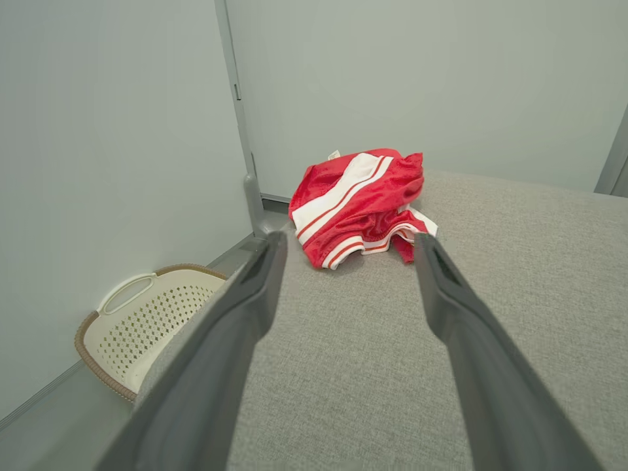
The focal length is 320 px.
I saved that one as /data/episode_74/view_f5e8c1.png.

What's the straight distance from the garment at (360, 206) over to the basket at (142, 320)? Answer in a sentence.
The straight-line distance between the garment at (360, 206) and the basket at (142, 320) is 0.555 m.
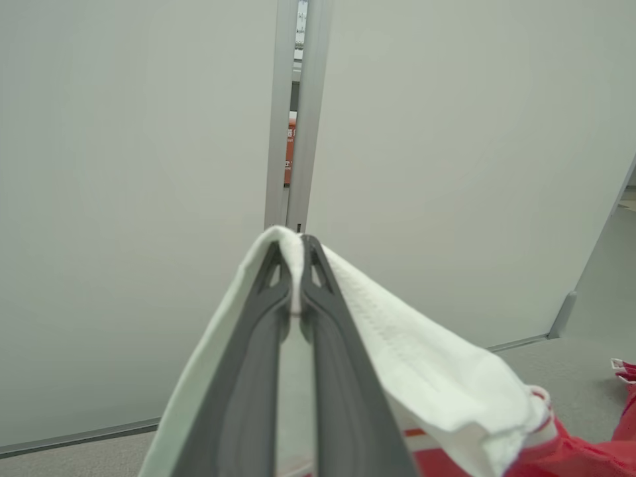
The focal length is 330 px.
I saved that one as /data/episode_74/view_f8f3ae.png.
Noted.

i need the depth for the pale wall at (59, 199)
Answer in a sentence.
Along the camera's viewing axis, the pale wall at (59, 199) is 0.427 m out.
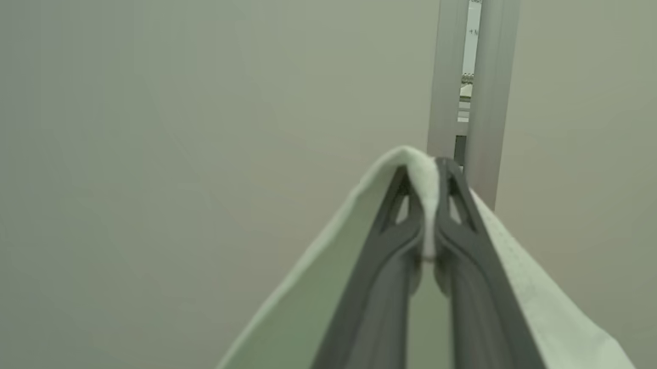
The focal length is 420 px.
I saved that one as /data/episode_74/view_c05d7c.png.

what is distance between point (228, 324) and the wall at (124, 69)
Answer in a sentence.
The distance separating point (228, 324) and the wall at (124, 69) is roughly 0.254 m.
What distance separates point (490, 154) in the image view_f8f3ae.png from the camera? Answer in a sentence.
The camera sees point (490, 154) in the image view_f8f3ae.png at a depth of 0.712 m.
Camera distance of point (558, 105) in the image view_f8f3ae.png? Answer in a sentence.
Seen from the camera, point (558, 105) in the image view_f8f3ae.png lies at a depth of 0.735 m.
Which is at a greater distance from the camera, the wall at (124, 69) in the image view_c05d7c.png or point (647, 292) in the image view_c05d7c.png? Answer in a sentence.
Out of the wall at (124, 69) in the image view_c05d7c.png and point (647, 292) in the image view_c05d7c.png, the one further from the camera is point (647, 292) in the image view_c05d7c.png.
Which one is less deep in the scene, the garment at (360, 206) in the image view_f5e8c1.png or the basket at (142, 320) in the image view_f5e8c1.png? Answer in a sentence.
Between the basket at (142, 320) in the image view_f5e8c1.png and the garment at (360, 206) in the image view_f5e8c1.png, the nearer to the camera turns out to be the garment.
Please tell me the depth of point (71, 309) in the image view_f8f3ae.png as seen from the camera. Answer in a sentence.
The camera sees point (71, 309) in the image view_f8f3ae.png at a depth of 0.494 m.
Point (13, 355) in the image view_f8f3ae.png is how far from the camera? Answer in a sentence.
From the lens, point (13, 355) in the image view_f8f3ae.png is about 0.483 m away.
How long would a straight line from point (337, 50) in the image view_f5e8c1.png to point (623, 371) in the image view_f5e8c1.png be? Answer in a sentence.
From point (337, 50) in the image view_f5e8c1.png to point (623, 371) in the image view_f5e8c1.png it is 0.811 m.
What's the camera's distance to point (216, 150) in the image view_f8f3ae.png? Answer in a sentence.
The picture puts point (216, 150) in the image view_f8f3ae.png at a depth of 0.491 m.
